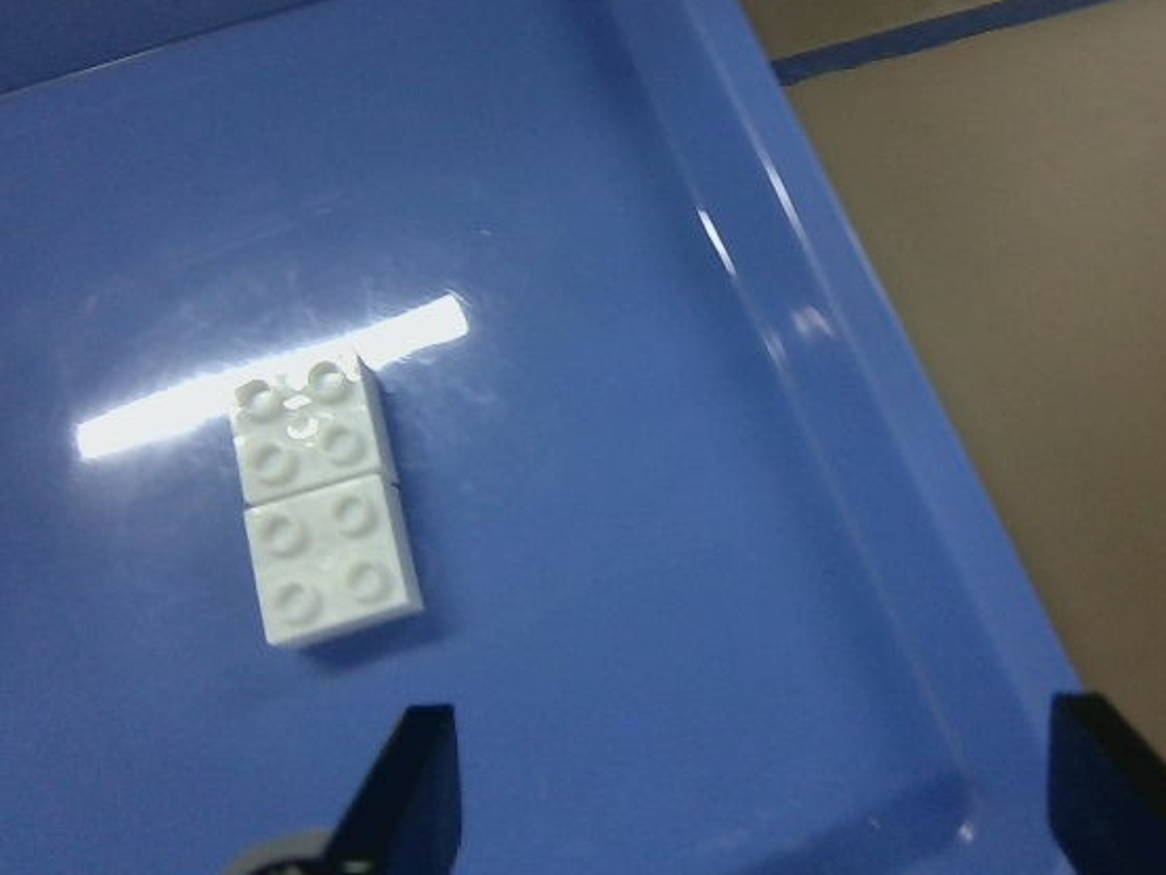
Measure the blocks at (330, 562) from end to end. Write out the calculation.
Actual span: about 3.4 cm
Edge pixels: (256, 583), (405, 541)
Span in pixels = sqrt((405 - 256)^2 + (583 - 541)^2) = 155 px
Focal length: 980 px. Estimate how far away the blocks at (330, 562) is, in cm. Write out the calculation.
Distance from the camera = focal length * actual span / span in pixels = 980 * 3.4 / 155 = 21.5 cm
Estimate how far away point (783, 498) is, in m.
0.253
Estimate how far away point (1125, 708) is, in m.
0.242
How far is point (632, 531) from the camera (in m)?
0.249
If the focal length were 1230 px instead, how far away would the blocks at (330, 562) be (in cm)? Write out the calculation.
Distance from the camera = focal length * actual span / span in pixels = 1230 * 3.4 / 155 = 27.0 cm
